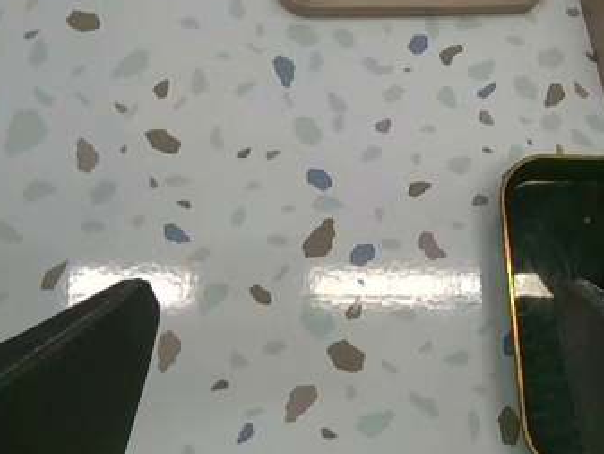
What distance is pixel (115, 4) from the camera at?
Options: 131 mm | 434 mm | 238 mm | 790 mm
434 mm
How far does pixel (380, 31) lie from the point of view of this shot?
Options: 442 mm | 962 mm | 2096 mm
442 mm
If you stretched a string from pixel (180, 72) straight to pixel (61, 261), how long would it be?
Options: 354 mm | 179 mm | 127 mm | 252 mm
127 mm
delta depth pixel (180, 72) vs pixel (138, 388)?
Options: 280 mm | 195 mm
280 mm
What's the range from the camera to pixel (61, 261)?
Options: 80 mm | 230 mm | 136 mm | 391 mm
391 mm
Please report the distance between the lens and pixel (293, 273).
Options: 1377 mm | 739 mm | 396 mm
396 mm
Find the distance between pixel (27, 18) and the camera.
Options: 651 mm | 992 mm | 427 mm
427 mm
